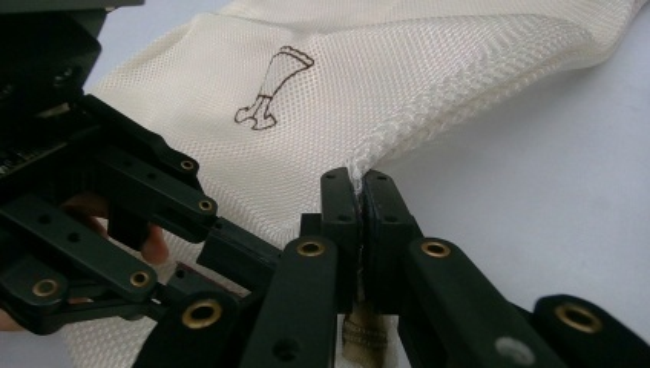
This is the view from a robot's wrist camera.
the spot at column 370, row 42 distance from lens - 24.6 centimetres
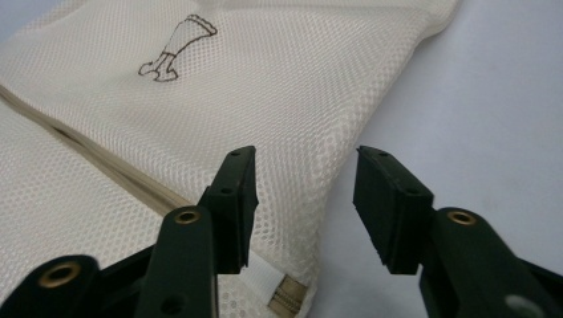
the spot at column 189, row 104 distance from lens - 20.9 centimetres
